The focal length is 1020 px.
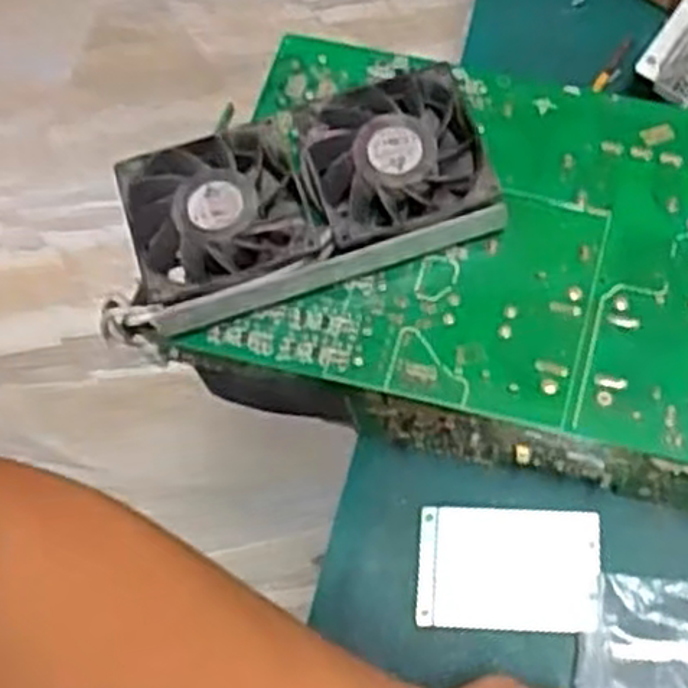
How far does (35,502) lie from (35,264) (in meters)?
1.284

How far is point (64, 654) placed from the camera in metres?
0.374

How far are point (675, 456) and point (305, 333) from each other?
209mm

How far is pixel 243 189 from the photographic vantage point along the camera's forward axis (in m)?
0.562

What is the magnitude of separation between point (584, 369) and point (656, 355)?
40 mm

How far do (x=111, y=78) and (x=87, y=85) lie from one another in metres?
0.040

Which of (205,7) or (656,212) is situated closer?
(656,212)

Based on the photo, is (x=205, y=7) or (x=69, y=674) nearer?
(x=69, y=674)

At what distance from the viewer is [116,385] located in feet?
4.927

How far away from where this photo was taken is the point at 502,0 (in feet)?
2.631

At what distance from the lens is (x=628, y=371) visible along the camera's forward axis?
1.728ft

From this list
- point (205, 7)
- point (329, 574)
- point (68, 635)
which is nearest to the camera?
point (68, 635)

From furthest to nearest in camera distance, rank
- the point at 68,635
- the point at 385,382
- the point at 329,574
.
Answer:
the point at 329,574
the point at 385,382
the point at 68,635

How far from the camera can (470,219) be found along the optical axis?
0.544 metres

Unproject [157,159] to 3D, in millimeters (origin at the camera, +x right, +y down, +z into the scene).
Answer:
(-98, -99, 567)

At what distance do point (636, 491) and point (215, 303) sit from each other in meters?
0.273

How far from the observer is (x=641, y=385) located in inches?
20.56

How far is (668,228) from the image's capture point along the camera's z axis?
1.823 feet

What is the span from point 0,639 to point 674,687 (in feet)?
1.224

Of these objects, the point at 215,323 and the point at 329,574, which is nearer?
the point at 215,323

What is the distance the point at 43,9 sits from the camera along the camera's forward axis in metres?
1.796

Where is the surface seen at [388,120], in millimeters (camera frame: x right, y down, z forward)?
(25, -121, 555)

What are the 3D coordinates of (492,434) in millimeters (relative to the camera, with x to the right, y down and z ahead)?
(85, 52, 575)
